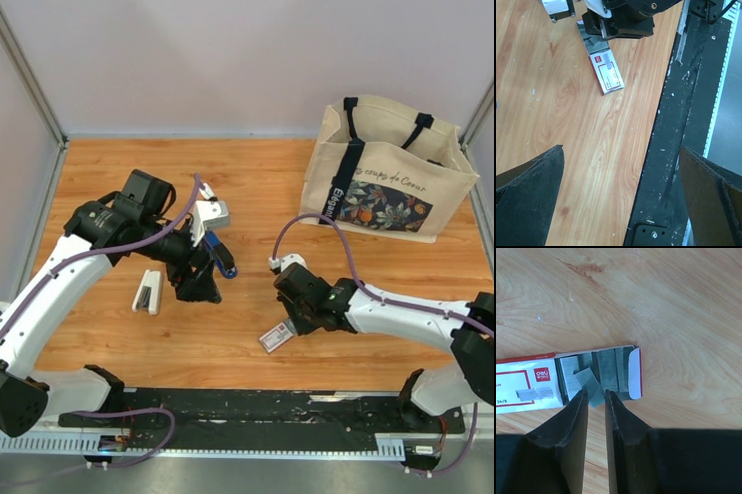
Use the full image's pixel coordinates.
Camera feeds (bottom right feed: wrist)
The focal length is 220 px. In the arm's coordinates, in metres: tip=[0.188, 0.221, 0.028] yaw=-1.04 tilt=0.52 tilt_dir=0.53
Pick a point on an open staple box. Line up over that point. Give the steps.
Open staple box: pixel (509, 389)
Where the gripper would land: (595, 389)
Offset right in the picture ~ -0.061 m
Offset up in the picture ~ 0.002 m
Picture right, in the arm's axes = (cos(yaw), sin(yaw)) = (cos(-1.04), sin(-1.04)) = (0.506, -0.862)
Picture up, in the arm's axes = (-sin(yaw), cos(yaw)) = (0.862, 0.506)
Move = offset right * picture right + offset up * picture up = -0.061 * (0.506, -0.862) + 0.002 * (0.862, 0.506) = (-0.029, 0.054) m
New position = tip + move = (0.188, 0.221) + (-0.029, 0.054) = (0.159, 0.275) m
Distance to move = sqrt((-0.029)**2 + 0.054**2) = 0.061 m
Lined up before moving (within 0.02 m)? 0.061 >= 0.02, so no
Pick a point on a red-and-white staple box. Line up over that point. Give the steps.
Red-and-white staple box: pixel (550, 380)
Where the gripper would land: (595, 389)
Offset right in the picture ~ -0.031 m
Offset up in the picture ~ 0.008 m
Picture right, in the arm's axes = (cos(yaw), sin(yaw)) = (cos(-1.04), sin(-1.04)) = (0.506, -0.862)
Picture up, in the arm's axes = (-sin(yaw), cos(yaw)) = (0.862, 0.506)
Move = offset right * picture right + offset up * picture up = -0.031 * (0.506, -0.862) + 0.008 * (0.862, 0.506) = (-0.009, 0.031) m
New position = tip + move = (0.188, 0.221) + (-0.009, 0.031) = (0.179, 0.252) m
Distance to move = sqrt((-0.009)**2 + 0.031**2) = 0.032 m
Lined up before moving (within 0.02 m)? 0.032 >= 0.02, so no
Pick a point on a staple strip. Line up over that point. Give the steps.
Staple strip: pixel (586, 380)
Where the gripper would land: (595, 389)
Offset right in the picture ~ -0.007 m
Offset up in the picture ~ 0.009 m
Picture right, in the arm's axes = (cos(yaw), sin(yaw)) = (cos(-1.04), sin(-1.04)) = (0.506, -0.862)
Picture up, in the arm's axes = (-sin(yaw), cos(yaw)) = (0.862, 0.506)
Move = offset right * picture right + offset up * picture up = -0.007 * (0.506, -0.862) + 0.009 * (0.862, 0.506) = (0.004, 0.011) m
New position = tip + move = (0.188, 0.221) + (0.004, 0.011) = (0.192, 0.232) m
Distance to move = sqrt(0.004**2 + 0.011**2) = 0.012 m
Lined up before moving (within 0.02 m)? 0.012 < 0.02, so yes
